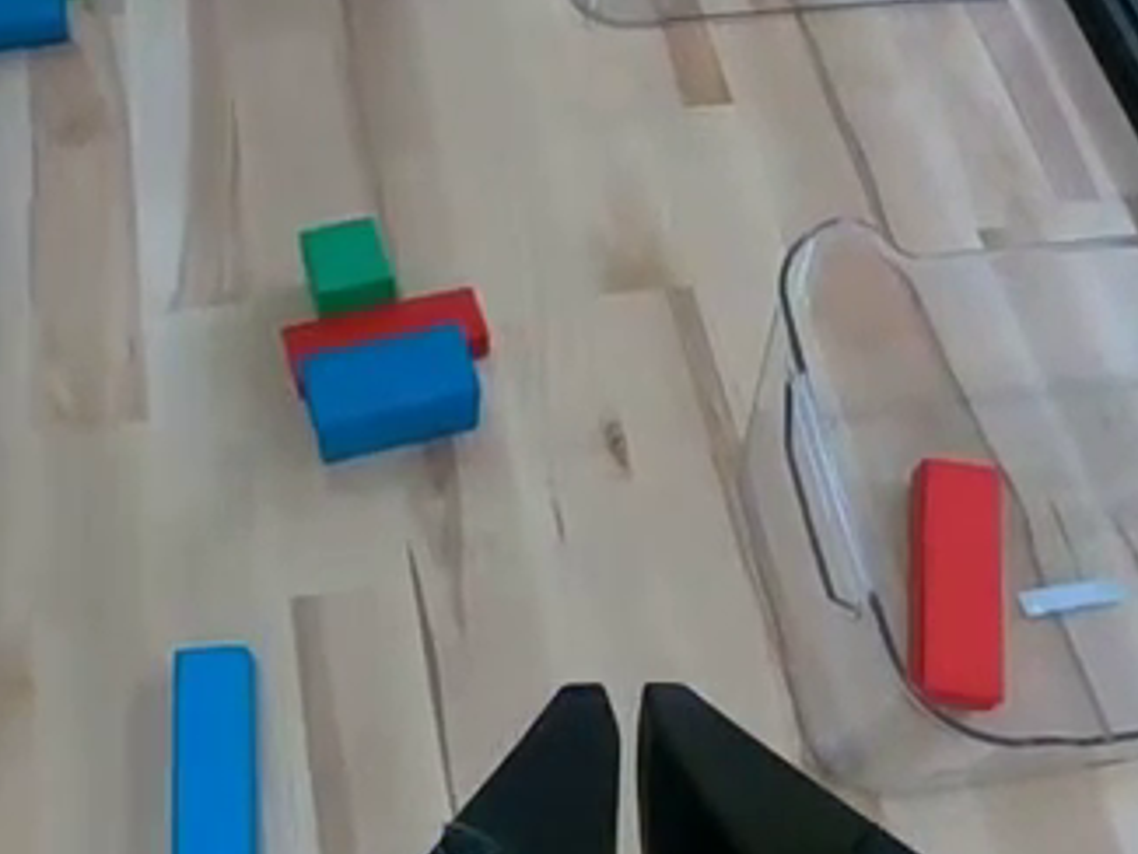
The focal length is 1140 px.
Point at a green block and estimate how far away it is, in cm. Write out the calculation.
Location: (344, 246)
Edge pixels: (338, 225), (359, 310)
Size in pixels = sqrt((359 - 338)**2 + (310 - 225)**2) = 88 px
Actual size ~ 3.4 cm
Depth = focal length * actual size / size in pixels = 1140 * 3.4 / 88 = 44.0 cm
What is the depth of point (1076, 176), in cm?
50.6
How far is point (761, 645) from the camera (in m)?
0.402
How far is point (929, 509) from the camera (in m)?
0.410
